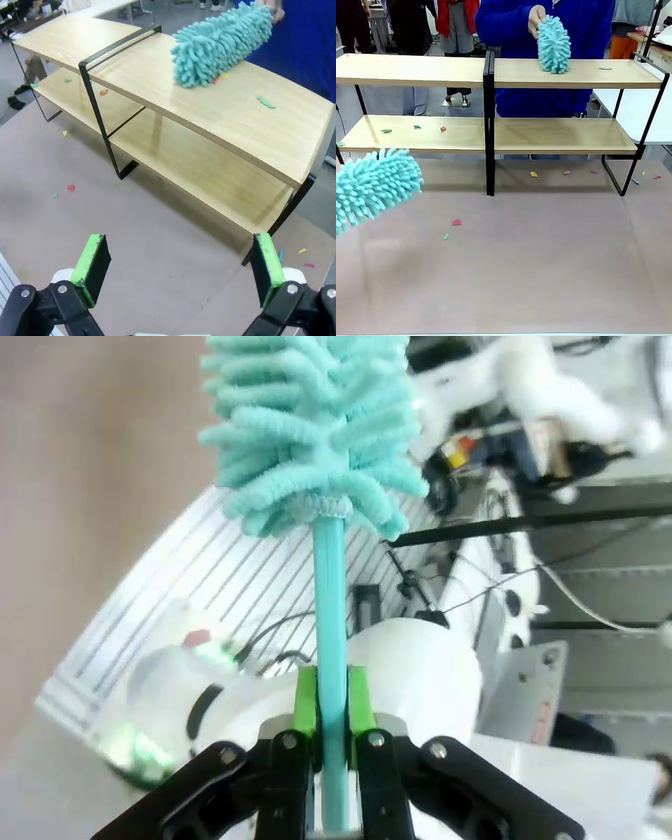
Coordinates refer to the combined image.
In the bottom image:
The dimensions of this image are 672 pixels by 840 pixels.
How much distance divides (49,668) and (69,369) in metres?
0.277

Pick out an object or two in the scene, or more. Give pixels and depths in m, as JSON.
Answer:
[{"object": "duster handle", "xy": [332, 610], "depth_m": 0.118}]

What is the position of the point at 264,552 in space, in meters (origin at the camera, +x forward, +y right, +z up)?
(0.604, -0.118, 0.066)

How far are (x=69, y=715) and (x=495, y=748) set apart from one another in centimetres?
64.3

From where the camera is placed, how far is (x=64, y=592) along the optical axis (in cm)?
27.1

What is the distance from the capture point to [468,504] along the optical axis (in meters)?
1.015

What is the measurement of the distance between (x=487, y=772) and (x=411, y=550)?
0.831 metres

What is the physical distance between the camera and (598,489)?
3043 millimetres

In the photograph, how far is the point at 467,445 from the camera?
942mm

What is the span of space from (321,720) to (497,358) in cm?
83.8

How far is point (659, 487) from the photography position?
260.0 centimetres

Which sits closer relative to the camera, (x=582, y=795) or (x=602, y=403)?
(x=582, y=795)

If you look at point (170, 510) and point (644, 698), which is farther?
point (644, 698)

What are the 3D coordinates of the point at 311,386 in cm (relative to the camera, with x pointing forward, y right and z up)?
(9.8, -0.8, 5.9)

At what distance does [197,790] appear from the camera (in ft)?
0.283

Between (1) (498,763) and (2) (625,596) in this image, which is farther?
(2) (625,596)

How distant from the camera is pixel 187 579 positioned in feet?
1.671

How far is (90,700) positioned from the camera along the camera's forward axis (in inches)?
15.65
